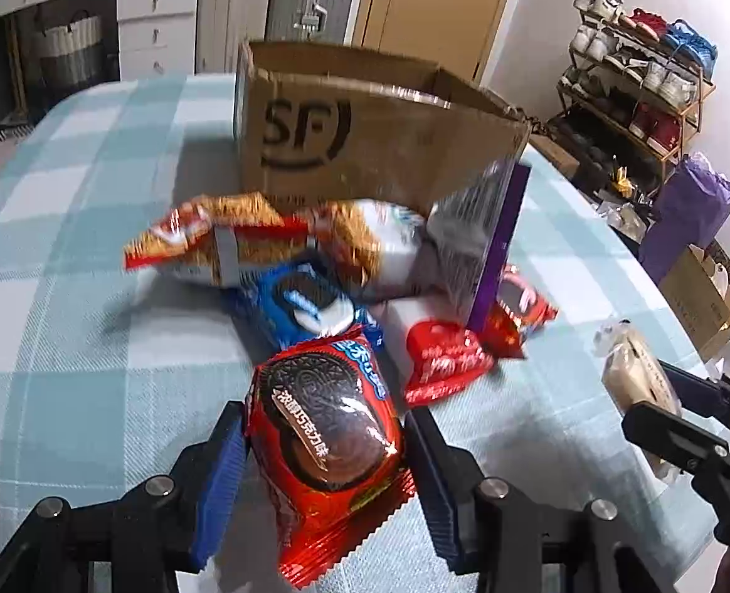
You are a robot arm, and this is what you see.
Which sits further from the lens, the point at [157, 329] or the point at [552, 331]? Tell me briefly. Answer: I think the point at [552, 331].
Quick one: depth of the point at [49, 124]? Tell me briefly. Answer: Estimated at 12.5 inches.
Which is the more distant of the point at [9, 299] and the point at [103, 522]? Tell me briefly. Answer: That's the point at [9, 299].
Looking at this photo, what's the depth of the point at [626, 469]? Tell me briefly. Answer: The camera is 7.6 inches from the point at [626, 469].
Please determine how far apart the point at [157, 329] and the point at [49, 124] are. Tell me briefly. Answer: Somewhere around 14.9 inches.
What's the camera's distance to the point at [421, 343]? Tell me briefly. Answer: That's 7.5 inches.
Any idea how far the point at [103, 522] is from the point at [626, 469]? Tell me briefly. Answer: approx 10.8 inches
